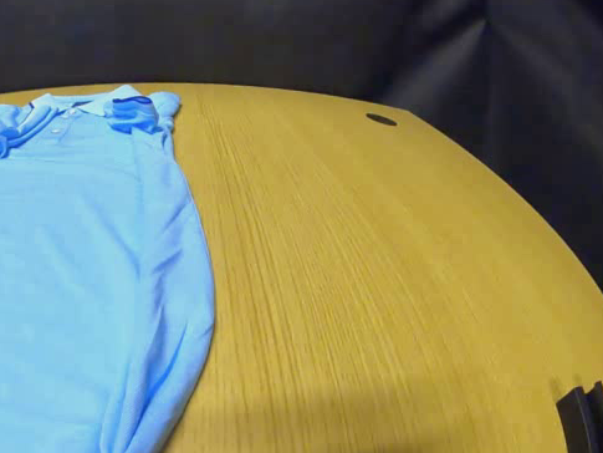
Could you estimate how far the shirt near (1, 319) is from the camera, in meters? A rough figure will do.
0.17 meters

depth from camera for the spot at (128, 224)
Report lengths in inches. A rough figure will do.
11 inches

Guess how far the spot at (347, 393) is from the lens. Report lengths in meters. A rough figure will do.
0.19 meters

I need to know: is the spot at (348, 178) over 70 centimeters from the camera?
No

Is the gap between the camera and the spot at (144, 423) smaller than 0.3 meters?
Yes

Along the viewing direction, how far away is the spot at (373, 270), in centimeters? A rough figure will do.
29 centimeters

